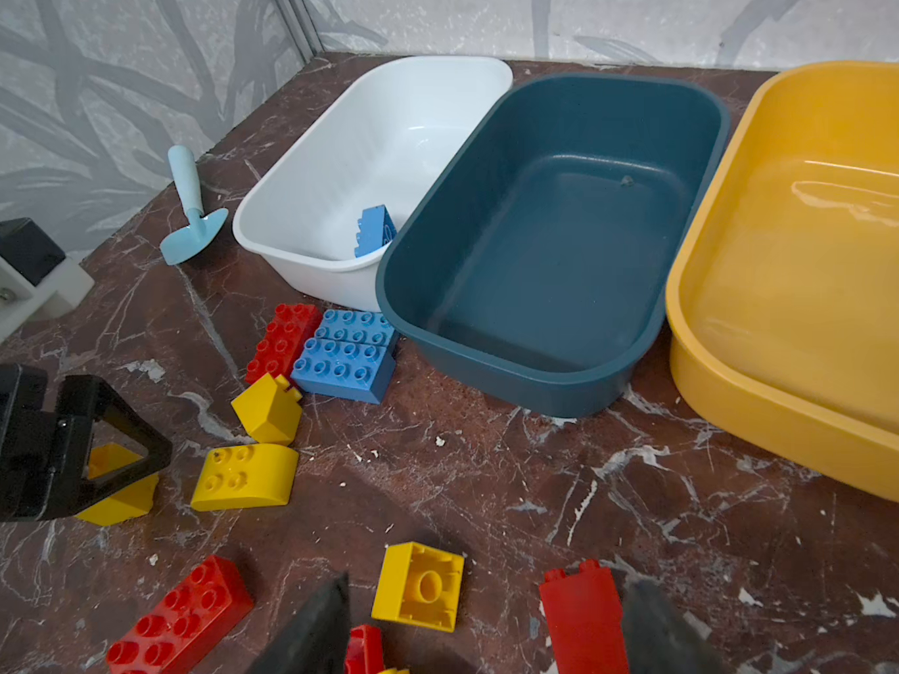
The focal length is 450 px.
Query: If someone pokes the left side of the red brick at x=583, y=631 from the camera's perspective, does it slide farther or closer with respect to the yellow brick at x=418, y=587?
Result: farther
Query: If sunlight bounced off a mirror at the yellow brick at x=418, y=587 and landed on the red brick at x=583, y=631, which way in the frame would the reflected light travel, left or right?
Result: right
